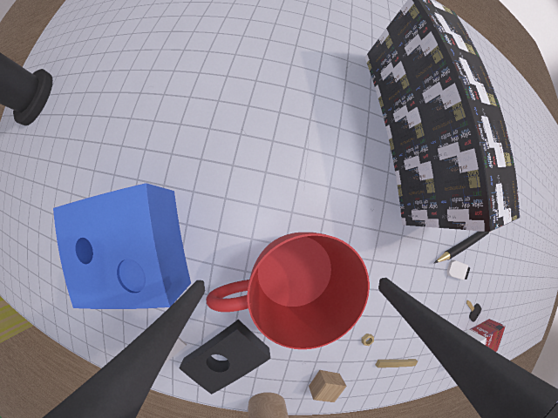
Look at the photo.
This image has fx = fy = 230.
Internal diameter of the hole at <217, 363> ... 0.9 inches
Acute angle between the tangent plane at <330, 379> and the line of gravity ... 0 degrees
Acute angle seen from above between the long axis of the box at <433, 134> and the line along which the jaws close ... 82 degrees
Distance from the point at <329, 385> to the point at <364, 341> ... 2.4 inches
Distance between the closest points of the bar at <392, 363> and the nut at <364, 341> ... 1.4 inches
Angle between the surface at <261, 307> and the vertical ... 6 degrees
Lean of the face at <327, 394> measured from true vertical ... 90 degrees
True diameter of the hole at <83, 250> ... 0.9 inches
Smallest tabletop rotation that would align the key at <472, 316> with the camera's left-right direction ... 41 degrees
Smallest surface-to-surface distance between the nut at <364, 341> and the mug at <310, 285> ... 3.1 inches
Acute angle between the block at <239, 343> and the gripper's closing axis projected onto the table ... 40 degrees
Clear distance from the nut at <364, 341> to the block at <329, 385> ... 1.9 inches
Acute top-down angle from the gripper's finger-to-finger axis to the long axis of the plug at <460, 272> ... 18 degrees
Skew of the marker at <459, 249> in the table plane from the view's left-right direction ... 16 degrees
